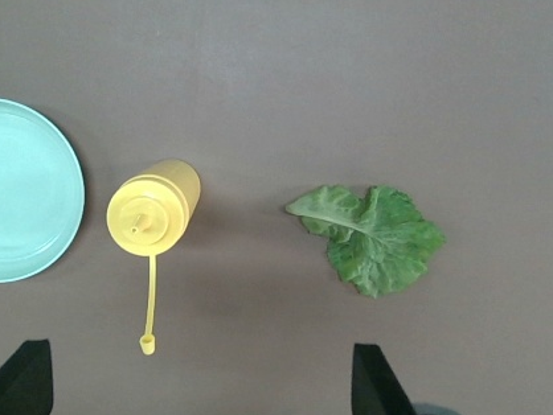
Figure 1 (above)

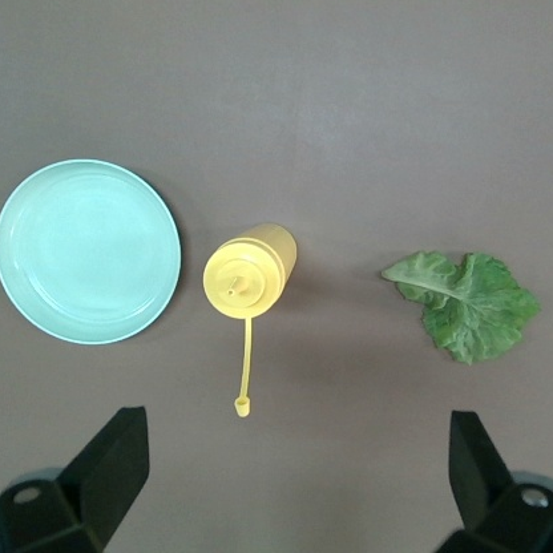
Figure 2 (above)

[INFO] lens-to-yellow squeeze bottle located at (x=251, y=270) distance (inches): 16
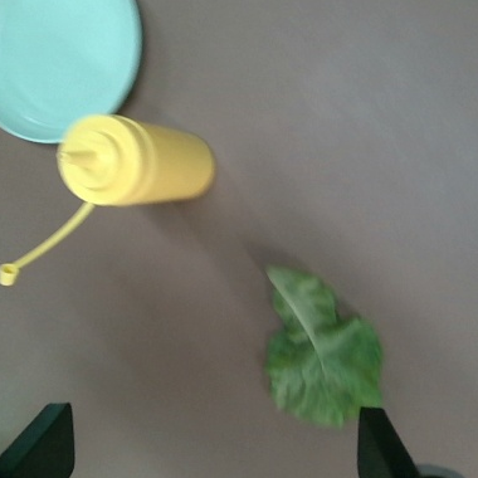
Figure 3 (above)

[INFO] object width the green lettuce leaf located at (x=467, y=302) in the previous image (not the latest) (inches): 4
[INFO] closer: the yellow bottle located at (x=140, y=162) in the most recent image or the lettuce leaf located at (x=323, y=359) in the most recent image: yellow bottle
